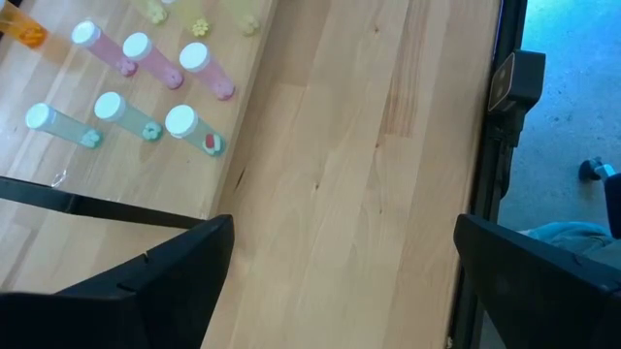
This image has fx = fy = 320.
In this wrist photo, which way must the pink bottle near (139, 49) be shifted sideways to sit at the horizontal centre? Right
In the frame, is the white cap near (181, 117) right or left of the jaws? Left
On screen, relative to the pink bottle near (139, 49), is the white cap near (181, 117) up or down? Down
